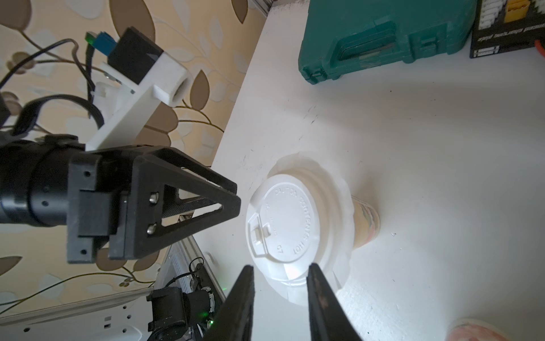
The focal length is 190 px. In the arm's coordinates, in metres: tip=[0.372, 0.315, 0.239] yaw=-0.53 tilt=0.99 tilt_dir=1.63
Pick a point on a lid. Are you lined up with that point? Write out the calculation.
Lid: at (282, 222)
Spot straight below the gripper: (337, 261)
Offset right in the picture ≈ -0.048 m
Offset up in the picture ≈ 0.028 m
Picture right, in the arm's axes = (cos(yaw), sin(yaw)) = (cos(-0.53), sin(-0.53)) = (0.863, -0.506)
Picture up, in the arm's axes = (-sin(yaw), cos(yaw)) = (0.506, 0.863)
Move = offset right * picture right + offset up * picture up = -0.048 * (0.863, -0.506) + 0.028 * (0.506, 0.863) = (-0.027, 0.048) m
Goal = tip + move = (0.372, 0.315) + (-0.027, 0.048) = (0.345, 0.363) m
Distance to move = sqrt((-0.027)^2 + 0.048^2) = 0.055 m
Lined up (within 0.02 m)? 0.055 >= 0.02, so no
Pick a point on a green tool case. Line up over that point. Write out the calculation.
Green tool case: at (360, 34)
Spot straight below the gripper: (337, 261)
Offset right in the picture ≈ 0.019 m
Offset up in the picture ≈ 0.301 m
Picture right, in the arm's axes = (cos(yaw), sin(yaw)) = (cos(-0.53), sin(-0.53)) = (0.863, -0.506)
Picture up, in the arm's axes = (-sin(yaw), cos(yaw)) = (0.506, 0.863)
Move = offset right * picture right + offset up * picture up = 0.019 * (0.863, -0.506) + 0.301 * (0.506, 0.863) = (0.169, 0.250) m
Goal = tip + move = (0.372, 0.315) + (0.169, 0.250) = (0.541, 0.565) m
Distance to move = sqrt(0.169^2 + 0.250^2) = 0.302 m
Already lined up (within 0.02 m)? 0.302 >= 0.02, so no
